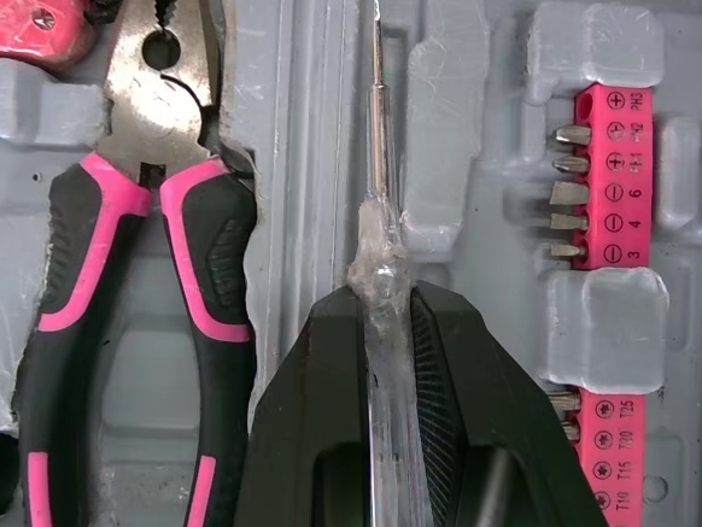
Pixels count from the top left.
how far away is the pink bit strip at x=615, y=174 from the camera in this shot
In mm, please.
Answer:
117
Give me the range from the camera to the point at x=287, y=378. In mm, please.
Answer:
73
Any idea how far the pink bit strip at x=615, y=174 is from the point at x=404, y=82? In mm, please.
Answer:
58
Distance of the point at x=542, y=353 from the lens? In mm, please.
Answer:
122
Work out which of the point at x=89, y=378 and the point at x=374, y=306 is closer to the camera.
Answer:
point at x=374, y=306
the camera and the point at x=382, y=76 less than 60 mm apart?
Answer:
No
